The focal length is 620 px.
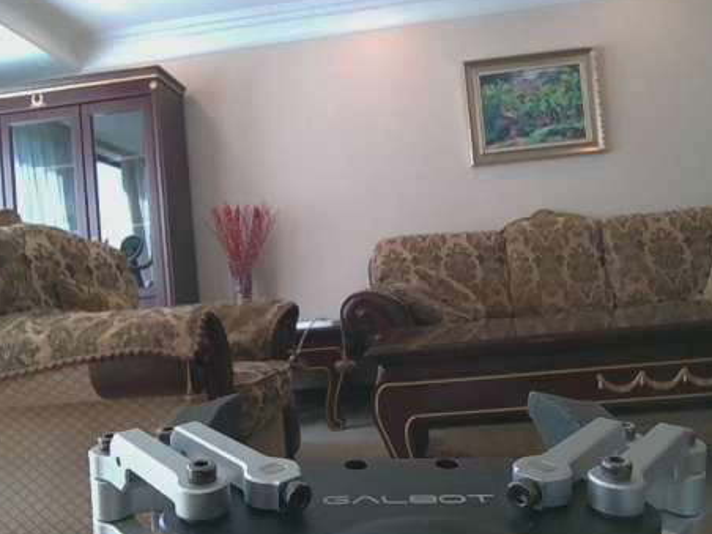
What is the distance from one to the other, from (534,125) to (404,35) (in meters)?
0.96

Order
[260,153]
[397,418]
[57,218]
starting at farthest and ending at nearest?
[260,153] → [57,218] → [397,418]

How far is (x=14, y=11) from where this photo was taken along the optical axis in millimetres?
3339

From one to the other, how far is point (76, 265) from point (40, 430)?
677mm

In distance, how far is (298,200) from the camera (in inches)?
149.09

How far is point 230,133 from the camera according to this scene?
384.6cm

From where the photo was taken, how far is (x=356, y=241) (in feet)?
12.26

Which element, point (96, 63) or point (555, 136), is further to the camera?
point (96, 63)

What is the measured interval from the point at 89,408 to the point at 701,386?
1572 millimetres

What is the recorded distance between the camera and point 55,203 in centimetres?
357.1

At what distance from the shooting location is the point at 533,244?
3361 millimetres

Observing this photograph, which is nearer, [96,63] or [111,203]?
[111,203]

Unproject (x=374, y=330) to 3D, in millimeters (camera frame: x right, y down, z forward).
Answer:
(83, 286, 2822)

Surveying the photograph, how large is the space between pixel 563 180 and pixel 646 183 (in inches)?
18.50

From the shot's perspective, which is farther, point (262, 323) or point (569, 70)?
point (569, 70)

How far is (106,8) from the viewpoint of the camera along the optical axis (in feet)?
11.93

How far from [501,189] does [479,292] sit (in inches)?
27.88

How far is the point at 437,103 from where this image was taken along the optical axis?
146.31 inches

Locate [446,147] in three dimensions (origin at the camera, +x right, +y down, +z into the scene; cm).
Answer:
(54.2, -71.4, 370.1)

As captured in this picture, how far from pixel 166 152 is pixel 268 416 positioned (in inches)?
84.42

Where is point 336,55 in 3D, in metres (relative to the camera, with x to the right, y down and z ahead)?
(-0.119, -1.295, 3.794)

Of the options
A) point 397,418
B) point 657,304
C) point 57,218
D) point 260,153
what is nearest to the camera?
point 397,418

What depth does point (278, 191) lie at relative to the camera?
3.80 m
